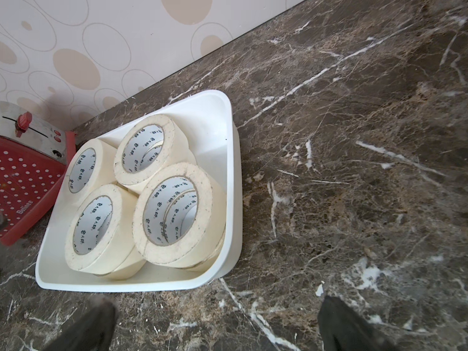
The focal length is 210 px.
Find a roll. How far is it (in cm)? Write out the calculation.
Position in the image: (135, 163)
Edge pixels: (114, 171), (184, 133)
Size in pixels = sqrt((184 - 114)^2 + (171 - 133)^2) = 80 px
Real size ≈ 12.2 cm
Depth = focal length * real size / size in pixels = 210 * 12.2 / 80 = 32.0 cm
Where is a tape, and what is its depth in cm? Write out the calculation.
Position in the image: (99, 244)
Edge pixels: (95, 189), (106, 273)
Size in pixels = sqrt((106 - 95)^2 + (273 - 189)^2) = 85 px
Real size ≈ 12.1 cm
Depth = focal length * real size / size in pixels = 210 * 12.1 / 85 = 29.9 cm
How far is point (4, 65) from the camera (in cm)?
53.0
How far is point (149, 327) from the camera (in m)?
0.292
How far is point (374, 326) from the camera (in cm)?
19.1
